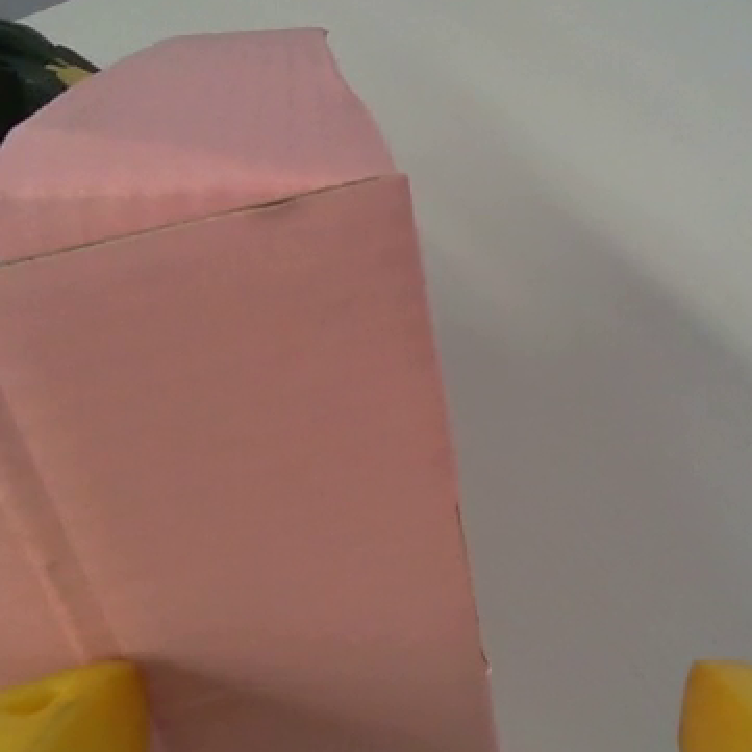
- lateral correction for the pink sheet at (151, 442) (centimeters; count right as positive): -2.7
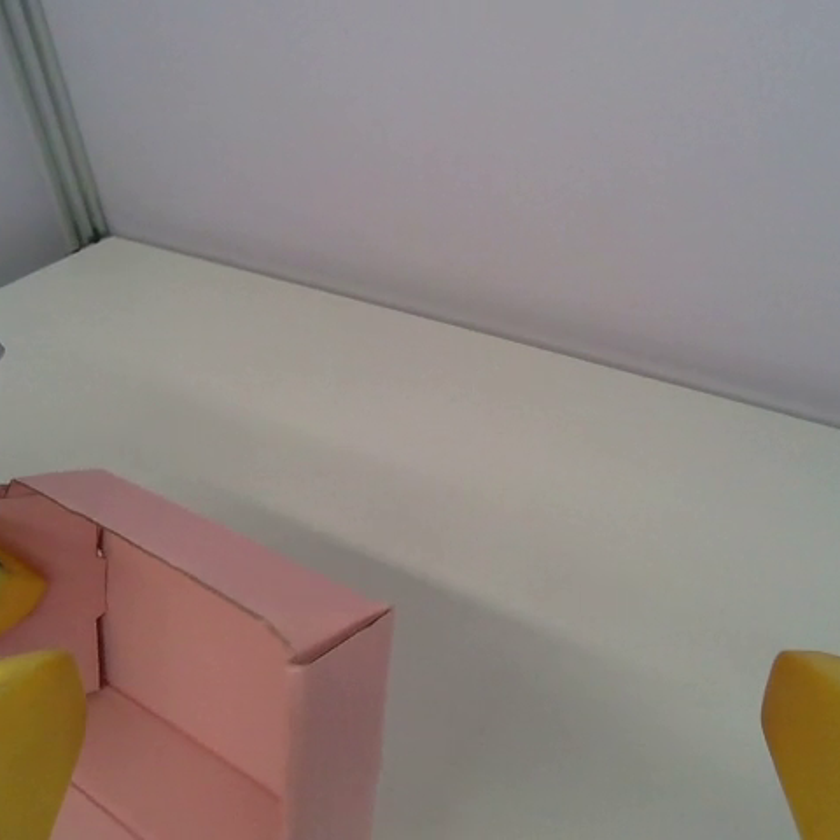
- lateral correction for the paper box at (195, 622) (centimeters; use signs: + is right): -8.4
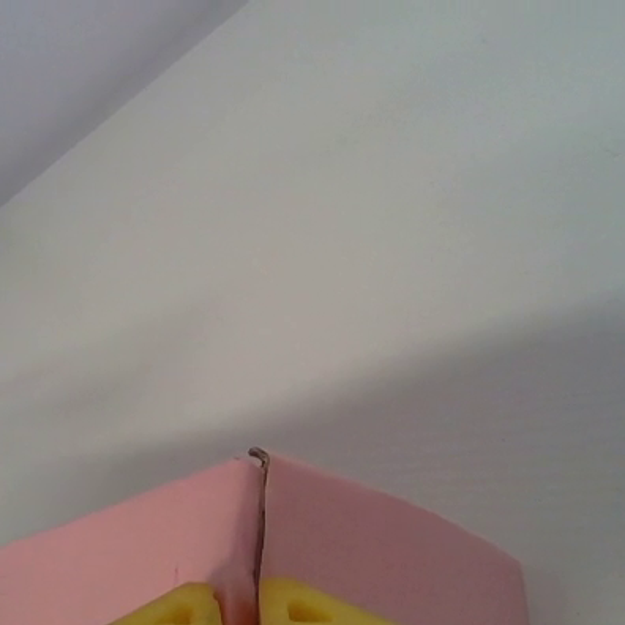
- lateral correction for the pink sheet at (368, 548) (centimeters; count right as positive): 2.1
